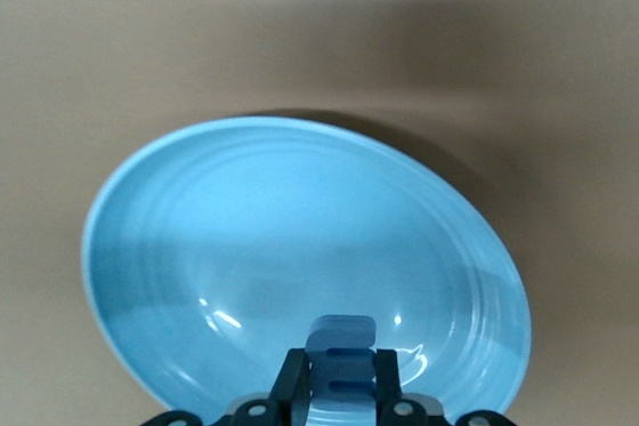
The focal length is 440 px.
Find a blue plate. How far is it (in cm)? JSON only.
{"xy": [247, 227], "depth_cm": 19.6}
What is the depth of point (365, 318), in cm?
15.3
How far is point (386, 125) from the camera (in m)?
0.171
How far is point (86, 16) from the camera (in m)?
0.168
